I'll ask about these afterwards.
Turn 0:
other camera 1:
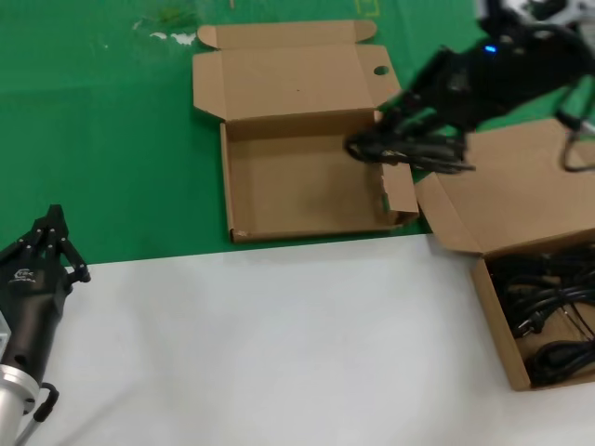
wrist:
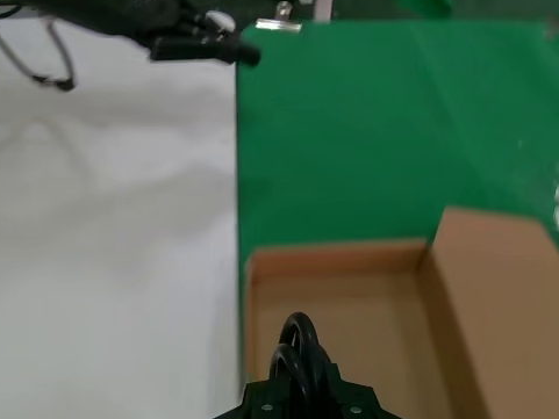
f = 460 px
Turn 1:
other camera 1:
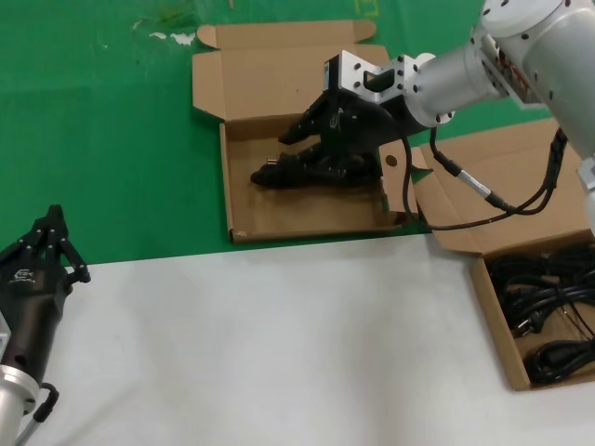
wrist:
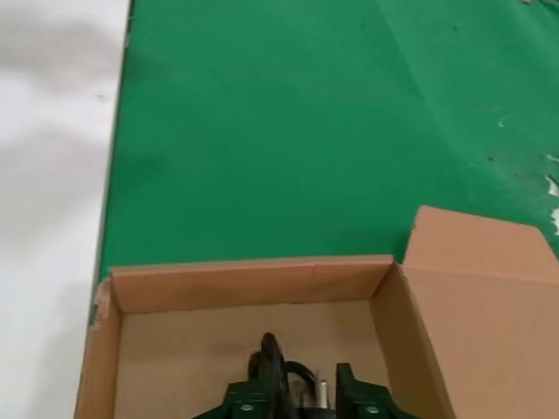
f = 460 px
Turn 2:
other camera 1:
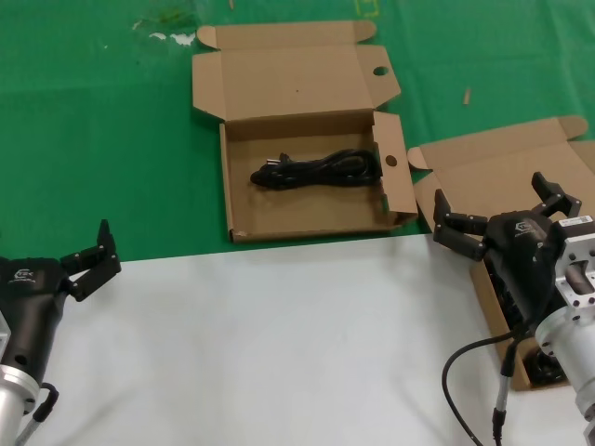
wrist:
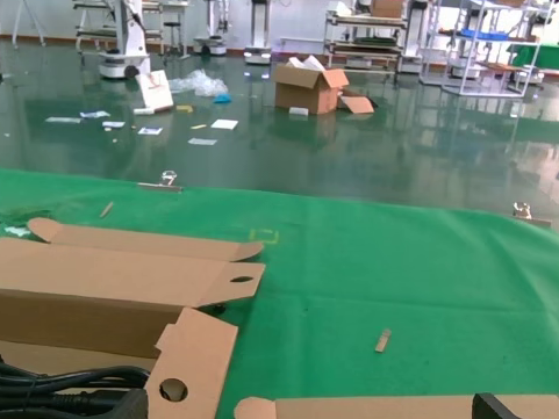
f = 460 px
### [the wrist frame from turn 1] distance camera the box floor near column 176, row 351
28.4cm

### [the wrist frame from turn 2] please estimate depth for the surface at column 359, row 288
52.8cm

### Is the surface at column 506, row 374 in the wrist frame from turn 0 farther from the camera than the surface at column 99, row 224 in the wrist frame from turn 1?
Yes

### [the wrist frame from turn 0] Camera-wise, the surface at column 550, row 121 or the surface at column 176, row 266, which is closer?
The surface at column 176, row 266

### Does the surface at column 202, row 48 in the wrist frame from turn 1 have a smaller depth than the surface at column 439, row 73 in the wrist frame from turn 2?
Yes

